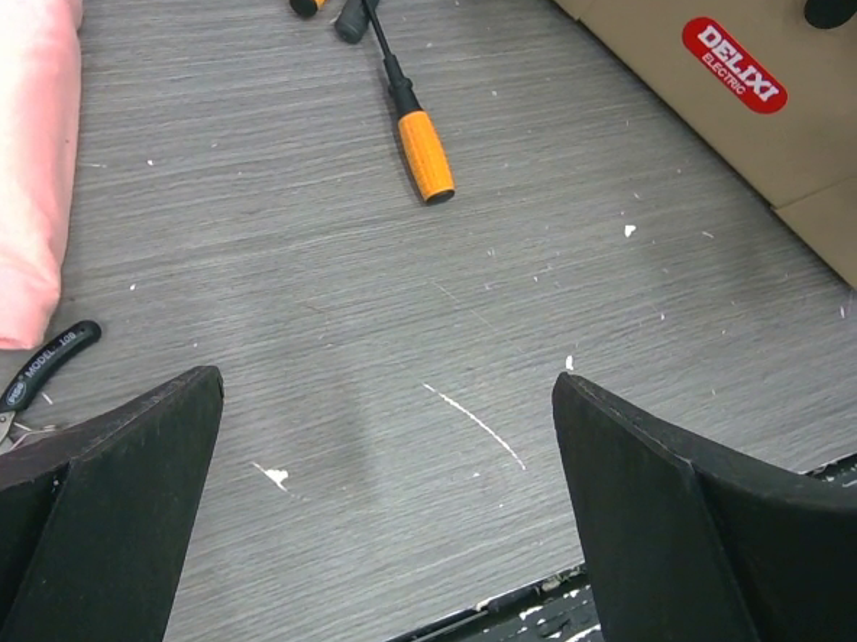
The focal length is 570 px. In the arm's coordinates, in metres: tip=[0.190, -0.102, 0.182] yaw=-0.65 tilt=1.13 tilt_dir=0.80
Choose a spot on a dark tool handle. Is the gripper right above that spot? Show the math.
Dark tool handle: at (83, 334)
Going straight down, the gripper lands at: (313, 415)
Offset right in the image ≈ -0.118 m
Offset up in the image ≈ 0.036 m
Image right, in the arm's axes = (cos(yaw), sin(yaw)) = (cos(-0.65), sin(-0.65)) = (0.796, -0.605)
Image up, in the arm's axes = (-sin(yaw), cos(yaw)) = (0.605, 0.796)
Move = offset right × image right + offset up × image up = -0.118 × (0.796, -0.605) + 0.036 × (0.605, 0.796) = (-0.072, 0.100) m
Goal = tip + move = (0.190, -0.102) + (-0.072, 0.100) = (0.118, -0.002) m
Distance to move = √((-0.072)² + 0.100²) = 0.123 m
Lined up (within 0.02 m)? 0.123 ≥ 0.02, so no
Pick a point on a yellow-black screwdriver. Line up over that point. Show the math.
Yellow-black screwdriver: at (420, 140)
Going straight down, the gripper lands at: (313, 415)
Offset right in the image ≈ 0.054 m
Offset up in the image ≈ 0.162 m
Image right, in the arm's axes = (cos(yaw), sin(yaw)) = (cos(-0.65), sin(-0.65)) = (0.796, -0.605)
Image up, in the arm's axes = (-sin(yaw), cos(yaw)) = (0.605, 0.796)
Move = offset right × image right + offset up × image up = 0.054 × (0.796, -0.605) + 0.162 × (0.605, 0.796) = (0.141, 0.096) m
Goal = tip + move = (0.190, -0.102) + (0.141, 0.096) = (0.331, -0.006) m
Distance to move = √(0.141² + 0.096²) = 0.171 m
Lined up before the move (within 0.02 m)? 0.171 ≥ 0.02, so no
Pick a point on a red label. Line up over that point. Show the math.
Red label: at (717, 49)
Going straight down, the gripper lands at: (313, 415)
Offset right in the image ≈ 0.231 m
Offset up in the image ≈ 0.223 m
Image right, in the arm's axes = (cos(yaw), sin(yaw)) = (cos(-0.65), sin(-0.65)) = (0.796, -0.605)
Image up, in the arm's axes = (-sin(yaw), cos(yaw)) = (0.605, 0.796)
Move = offset right × image right + offset up × image up = 0.231 × (0.796, -0.605) + 0.223 × (0.605, 0.796) = (0.319, 0.038) m
Goal = tip + move = (0.190, -0.102) + (0.319, 0.038) = (0.509, -0.064) m
Distance to move = √(0.319² + 0.038²) = 0.321 m
Lined up before the move (within 0.02 m)? 0.321 ≥ 0.02, so no
